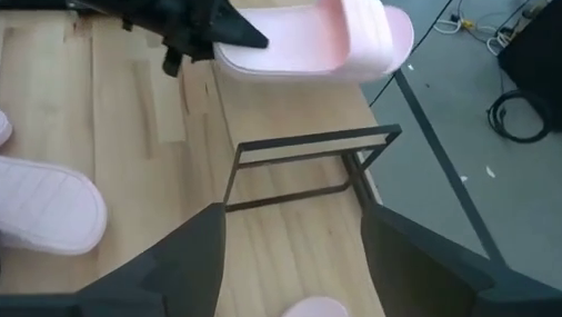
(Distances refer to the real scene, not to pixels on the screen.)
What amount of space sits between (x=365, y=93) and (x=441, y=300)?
197.3cm

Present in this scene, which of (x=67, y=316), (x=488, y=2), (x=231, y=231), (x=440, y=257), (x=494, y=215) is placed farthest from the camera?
(x=488, y=2)

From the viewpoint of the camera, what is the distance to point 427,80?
215.2cm

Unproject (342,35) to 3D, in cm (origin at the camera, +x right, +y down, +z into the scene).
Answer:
(6.5, -13.0, 38.1)

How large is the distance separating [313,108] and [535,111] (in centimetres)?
225.9

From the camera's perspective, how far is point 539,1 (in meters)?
2.71

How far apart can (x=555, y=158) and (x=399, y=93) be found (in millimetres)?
954

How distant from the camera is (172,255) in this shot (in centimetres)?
6.9

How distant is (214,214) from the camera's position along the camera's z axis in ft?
0.31

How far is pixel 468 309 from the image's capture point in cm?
6.3

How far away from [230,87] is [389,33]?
7.51 inches

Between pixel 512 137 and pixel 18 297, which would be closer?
pixel 18 297

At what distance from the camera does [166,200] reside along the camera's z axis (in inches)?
20.03

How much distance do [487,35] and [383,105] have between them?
1.20 m

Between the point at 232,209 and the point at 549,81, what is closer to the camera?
the point at 232,209

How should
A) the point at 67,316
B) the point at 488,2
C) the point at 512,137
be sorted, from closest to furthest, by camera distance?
the point at 67,316 → the point at 512,137 → the point at 488,2

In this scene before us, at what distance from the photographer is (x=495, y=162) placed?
76.52 inches

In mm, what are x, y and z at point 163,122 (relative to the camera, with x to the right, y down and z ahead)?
(-189, -57, 571)

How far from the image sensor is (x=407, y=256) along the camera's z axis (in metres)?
0.08

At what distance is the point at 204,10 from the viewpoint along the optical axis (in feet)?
1.06

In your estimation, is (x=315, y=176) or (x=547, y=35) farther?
(x=547, y=35)

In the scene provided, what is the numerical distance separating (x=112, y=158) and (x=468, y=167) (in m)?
1.82

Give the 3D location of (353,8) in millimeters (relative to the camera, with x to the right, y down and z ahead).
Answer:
(75, -156, 375)
